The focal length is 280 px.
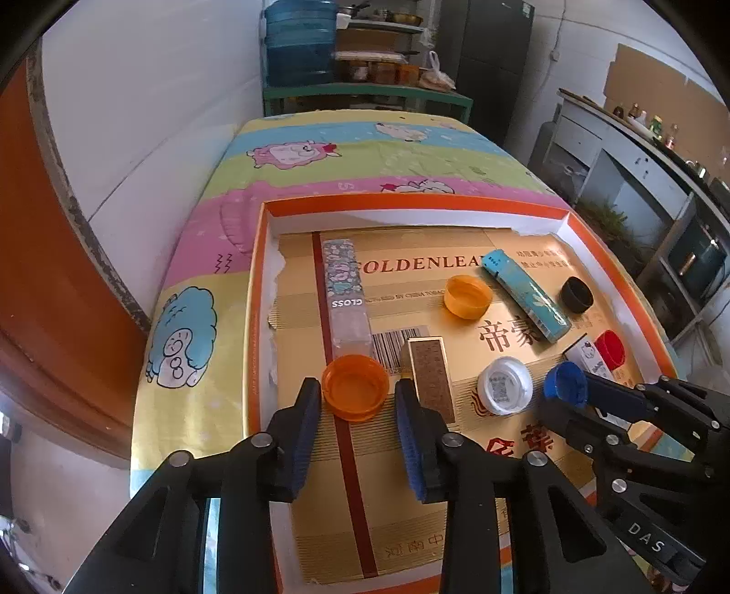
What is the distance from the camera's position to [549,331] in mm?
150

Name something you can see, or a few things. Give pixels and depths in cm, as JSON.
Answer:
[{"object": "blue cap", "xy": [565, 384], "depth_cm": 12.8}, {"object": "patterned gloss tube", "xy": [346, 292], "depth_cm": 14.7}, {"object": "gold box", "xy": [431, 374], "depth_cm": 12.4}, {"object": "white cap", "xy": [503, 386], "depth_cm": 12.8}, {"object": "black cap", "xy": [577, 295], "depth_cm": 17.7}, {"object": "teal lighter", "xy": [524, 297], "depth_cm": 16.6}]

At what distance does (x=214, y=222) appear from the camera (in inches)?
8.68

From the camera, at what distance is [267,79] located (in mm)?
717

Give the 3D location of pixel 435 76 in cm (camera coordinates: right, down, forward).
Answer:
(29.9, -93.7, 78.8)

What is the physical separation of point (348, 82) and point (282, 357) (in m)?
1.087

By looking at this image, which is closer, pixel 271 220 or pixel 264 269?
pixel 264 269

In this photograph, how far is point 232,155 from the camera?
0.326 meters

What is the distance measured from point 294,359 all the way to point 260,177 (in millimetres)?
233

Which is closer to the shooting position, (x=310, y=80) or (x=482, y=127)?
(x=310, y=80)

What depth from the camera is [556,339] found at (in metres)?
0.149

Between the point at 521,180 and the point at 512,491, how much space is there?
16.49 inches

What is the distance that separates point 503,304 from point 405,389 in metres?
0.107

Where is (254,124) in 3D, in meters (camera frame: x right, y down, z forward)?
(-0.210, -0.378, 0.442)

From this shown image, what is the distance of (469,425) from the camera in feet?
0.417

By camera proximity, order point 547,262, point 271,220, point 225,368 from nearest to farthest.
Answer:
point 225,368 → point 271,220 → point 547,262

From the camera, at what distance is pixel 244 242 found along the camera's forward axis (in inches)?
7.99

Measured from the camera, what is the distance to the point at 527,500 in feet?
0.172
